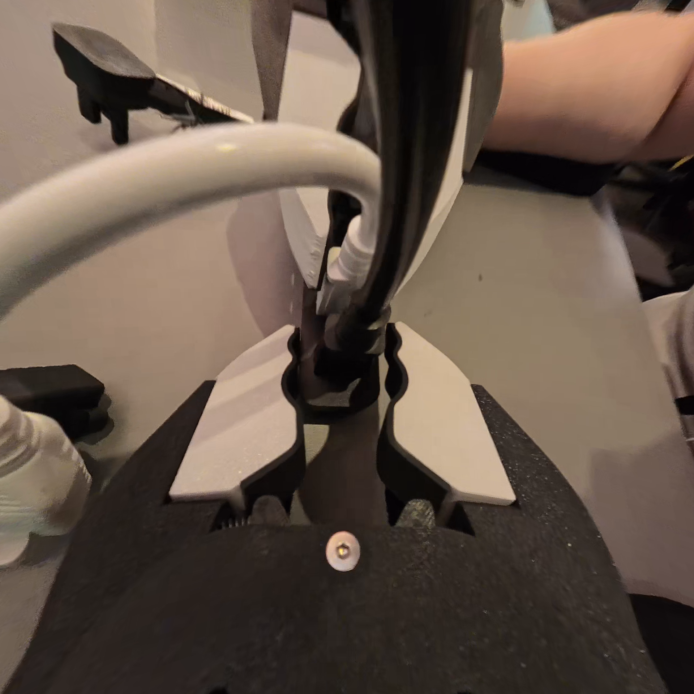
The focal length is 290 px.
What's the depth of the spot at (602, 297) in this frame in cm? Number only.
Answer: 24.4
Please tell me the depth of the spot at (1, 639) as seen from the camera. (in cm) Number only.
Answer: 9.8
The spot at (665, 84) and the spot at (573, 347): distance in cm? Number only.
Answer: 23.2
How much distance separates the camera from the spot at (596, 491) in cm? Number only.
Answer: 17.6
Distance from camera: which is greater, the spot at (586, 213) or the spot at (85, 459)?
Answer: spot at (586, 213)
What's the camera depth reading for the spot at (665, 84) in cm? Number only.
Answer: 23.5
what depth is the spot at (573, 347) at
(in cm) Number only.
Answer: 21.5
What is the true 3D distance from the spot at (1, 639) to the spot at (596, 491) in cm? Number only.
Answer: 27.9
